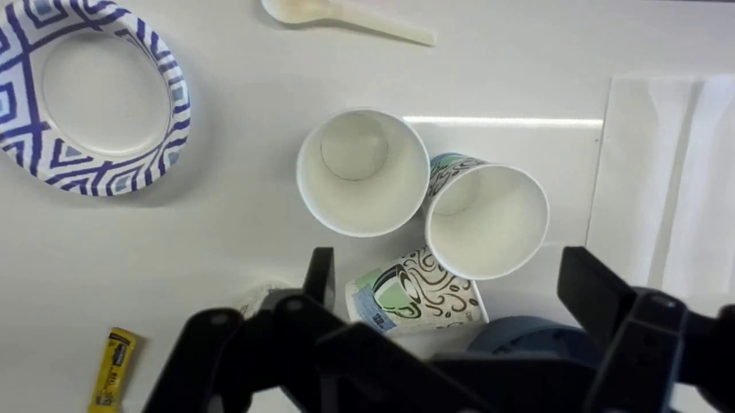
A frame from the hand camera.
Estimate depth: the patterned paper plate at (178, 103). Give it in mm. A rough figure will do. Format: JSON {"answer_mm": 325}
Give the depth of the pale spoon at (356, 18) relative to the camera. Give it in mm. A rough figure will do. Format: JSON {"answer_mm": 346}
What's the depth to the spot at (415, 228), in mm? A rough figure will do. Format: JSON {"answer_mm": 415}
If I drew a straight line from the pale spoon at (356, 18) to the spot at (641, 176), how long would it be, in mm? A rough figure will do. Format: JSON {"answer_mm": 314}
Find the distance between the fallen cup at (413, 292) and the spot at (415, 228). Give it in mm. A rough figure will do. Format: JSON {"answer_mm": 73}
